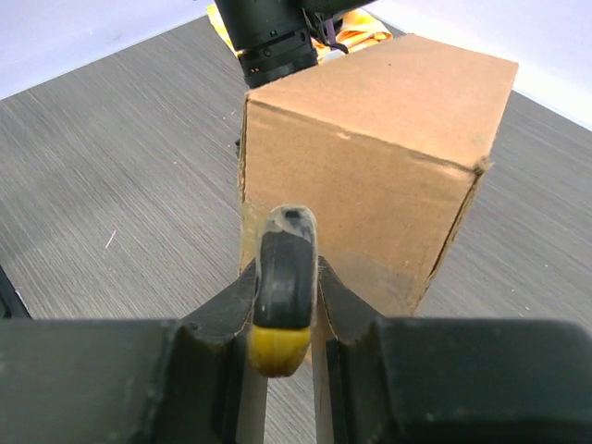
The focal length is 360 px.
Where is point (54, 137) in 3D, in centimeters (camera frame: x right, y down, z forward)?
(-32.7, -11.3, 48.2)

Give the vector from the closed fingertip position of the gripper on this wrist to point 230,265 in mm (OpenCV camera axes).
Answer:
(-69, 29, 240)

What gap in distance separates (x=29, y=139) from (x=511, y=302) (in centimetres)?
62.3

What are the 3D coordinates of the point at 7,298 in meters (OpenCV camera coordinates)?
(-0.290, 0.077, 0.358)

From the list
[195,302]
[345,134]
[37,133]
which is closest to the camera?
[345,134]

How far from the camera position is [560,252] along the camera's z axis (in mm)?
414

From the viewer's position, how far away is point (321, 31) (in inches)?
10.67

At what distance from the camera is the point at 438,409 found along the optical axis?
0.03 m

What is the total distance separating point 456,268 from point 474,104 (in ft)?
0.83

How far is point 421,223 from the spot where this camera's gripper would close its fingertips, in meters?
0.06

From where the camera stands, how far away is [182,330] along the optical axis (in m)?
0.04

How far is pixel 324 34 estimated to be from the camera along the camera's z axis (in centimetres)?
27.9

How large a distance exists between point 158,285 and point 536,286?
0.40 meters

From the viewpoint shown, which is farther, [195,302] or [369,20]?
[369,20]

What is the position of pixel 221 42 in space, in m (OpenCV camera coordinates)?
(-0.130, -0.308, 0.617)

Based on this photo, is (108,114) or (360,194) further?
(108,114)

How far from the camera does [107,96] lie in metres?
0.53

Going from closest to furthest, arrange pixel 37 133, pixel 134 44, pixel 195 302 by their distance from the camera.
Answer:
pixel 195 302 < pixel 37 133 < pixel 134 44

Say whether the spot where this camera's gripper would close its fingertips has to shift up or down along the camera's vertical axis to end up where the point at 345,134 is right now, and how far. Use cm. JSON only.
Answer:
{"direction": "up", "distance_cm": 5.4}

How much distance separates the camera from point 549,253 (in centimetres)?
41.2

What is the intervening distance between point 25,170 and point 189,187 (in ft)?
0.69

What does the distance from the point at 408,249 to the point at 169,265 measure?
28.9cm

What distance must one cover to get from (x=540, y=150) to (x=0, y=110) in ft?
2.50

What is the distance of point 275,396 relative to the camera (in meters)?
0.32

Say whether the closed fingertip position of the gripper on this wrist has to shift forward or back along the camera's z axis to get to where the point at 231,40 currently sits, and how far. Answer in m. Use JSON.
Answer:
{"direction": "forward", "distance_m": 0.105}

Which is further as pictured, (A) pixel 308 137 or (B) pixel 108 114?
(B) pixel 108 114

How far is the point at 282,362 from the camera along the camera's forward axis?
0.08 metres
